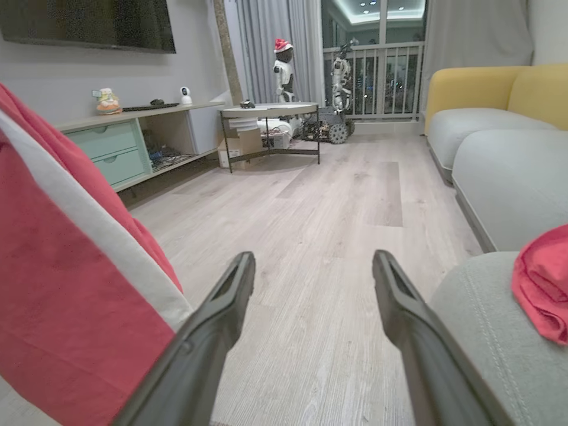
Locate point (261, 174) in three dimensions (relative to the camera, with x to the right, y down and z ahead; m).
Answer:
(-0.172, -0.295, 2.348)

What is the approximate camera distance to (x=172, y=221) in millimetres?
1644

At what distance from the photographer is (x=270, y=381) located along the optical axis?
0.691m

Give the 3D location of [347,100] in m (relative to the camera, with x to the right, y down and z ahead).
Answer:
(0.721, -1.281, 3.329)

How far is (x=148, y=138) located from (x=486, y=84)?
283.3cm

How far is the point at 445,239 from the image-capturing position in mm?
1191

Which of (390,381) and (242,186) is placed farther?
(242,186)

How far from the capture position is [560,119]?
1551 mm

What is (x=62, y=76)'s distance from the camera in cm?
175.5

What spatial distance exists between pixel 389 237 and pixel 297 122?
2.744m

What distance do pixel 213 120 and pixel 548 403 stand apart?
2532 mm

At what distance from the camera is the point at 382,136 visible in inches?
138.06

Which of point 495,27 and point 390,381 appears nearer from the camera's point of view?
point 390,381

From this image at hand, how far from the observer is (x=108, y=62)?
2019 mm

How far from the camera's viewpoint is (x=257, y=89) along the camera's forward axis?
383.8cm

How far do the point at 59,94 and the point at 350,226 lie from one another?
1.765m

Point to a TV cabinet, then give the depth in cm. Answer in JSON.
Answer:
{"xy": [129, 142], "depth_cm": 175.2}
